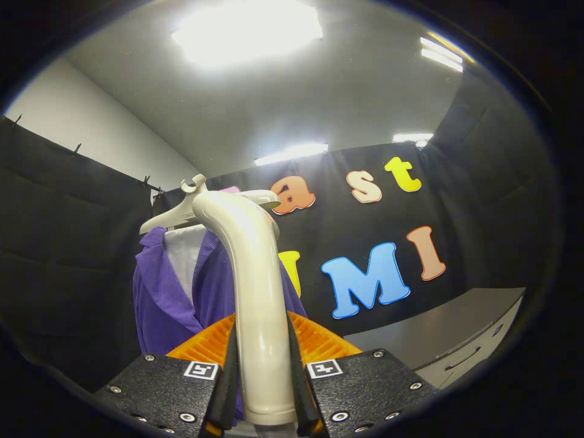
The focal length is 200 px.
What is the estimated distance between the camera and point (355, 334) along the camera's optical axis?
0.51 metres

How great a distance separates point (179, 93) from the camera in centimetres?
139.3

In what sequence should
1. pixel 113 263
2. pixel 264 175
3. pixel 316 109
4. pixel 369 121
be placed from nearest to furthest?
pixel 113 263, pixel 264 175, pixel 316 109, pixel 369 121

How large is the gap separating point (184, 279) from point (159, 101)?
2179mm

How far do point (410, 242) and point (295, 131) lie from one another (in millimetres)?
2331

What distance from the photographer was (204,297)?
316 millimetres

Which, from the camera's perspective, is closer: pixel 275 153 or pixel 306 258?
pixel 306 258

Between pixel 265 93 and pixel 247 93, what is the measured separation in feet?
0.66

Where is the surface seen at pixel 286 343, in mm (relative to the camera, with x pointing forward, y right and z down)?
(89, 0, 78)

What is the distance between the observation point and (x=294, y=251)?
0.90 m

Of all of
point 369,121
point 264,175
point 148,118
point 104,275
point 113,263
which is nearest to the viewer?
point 104,275

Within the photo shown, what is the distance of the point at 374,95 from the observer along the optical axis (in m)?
1.95

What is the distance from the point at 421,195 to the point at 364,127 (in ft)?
7.24

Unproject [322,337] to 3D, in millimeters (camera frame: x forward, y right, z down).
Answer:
(90, 20, 73)

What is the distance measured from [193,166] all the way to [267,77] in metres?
1.93

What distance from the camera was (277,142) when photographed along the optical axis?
269.8 centimetres

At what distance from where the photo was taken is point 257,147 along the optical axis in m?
2.73

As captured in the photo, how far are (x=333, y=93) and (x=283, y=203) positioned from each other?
1.93 meters

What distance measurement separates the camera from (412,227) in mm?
871

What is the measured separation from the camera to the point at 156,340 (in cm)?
27.2

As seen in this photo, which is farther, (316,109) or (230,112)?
(316,109)

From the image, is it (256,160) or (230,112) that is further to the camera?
(256,160)

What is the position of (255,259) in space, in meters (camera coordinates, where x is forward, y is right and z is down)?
(0.121, -0.022, 0.029)
